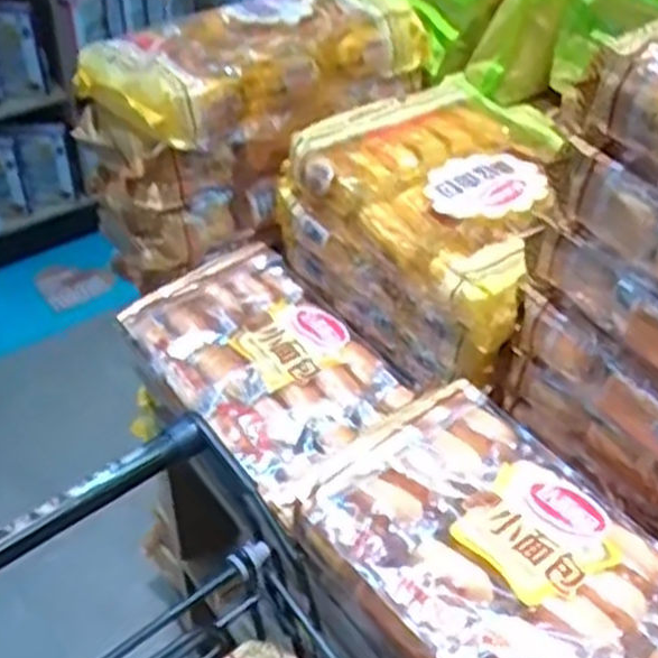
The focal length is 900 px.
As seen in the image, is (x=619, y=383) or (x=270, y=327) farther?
(x=270, y=327)

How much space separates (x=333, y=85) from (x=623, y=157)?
1.395 feet

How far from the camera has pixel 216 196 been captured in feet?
3.034

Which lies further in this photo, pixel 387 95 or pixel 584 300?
pixel 387 95

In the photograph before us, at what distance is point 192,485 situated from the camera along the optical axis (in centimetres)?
114.7

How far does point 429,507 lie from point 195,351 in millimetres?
318

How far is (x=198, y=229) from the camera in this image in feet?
3.081

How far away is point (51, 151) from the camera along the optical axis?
1.909 metres

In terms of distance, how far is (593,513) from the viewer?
681 millimetres

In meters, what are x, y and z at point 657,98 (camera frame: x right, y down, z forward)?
(0.194, -0.136, 0.533)

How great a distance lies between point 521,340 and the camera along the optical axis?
2.388ft

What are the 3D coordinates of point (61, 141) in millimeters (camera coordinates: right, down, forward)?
(-562, -392, 1904)

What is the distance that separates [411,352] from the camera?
84.2 centimetres

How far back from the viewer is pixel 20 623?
54.58 inches

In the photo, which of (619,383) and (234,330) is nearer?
(619,383)

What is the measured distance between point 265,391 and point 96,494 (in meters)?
0.217

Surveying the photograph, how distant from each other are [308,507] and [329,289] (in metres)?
0.302

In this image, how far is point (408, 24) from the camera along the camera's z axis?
0.939 meters

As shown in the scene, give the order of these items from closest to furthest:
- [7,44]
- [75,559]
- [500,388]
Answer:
[500,388] → [75,559] → [7,44]

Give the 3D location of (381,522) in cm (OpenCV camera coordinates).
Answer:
(4.0, 14.9, 68.4)

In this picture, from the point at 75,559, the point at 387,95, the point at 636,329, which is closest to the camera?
the point at 636,329

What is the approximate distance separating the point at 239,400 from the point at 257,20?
1.261 ft

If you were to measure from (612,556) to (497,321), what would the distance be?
0.202 meters
